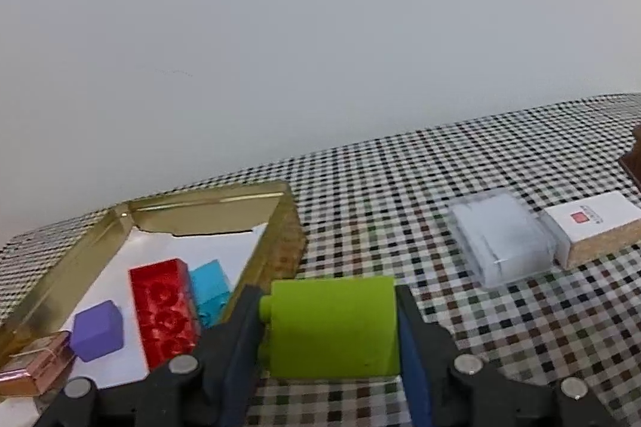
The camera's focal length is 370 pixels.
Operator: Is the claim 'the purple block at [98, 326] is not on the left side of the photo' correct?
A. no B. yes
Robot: A
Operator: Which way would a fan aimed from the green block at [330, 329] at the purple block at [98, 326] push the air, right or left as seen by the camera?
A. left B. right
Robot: A
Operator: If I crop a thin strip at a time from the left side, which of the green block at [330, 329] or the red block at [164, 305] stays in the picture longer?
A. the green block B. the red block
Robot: A
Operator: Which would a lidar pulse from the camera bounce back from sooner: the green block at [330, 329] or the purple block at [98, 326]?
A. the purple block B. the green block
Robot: B
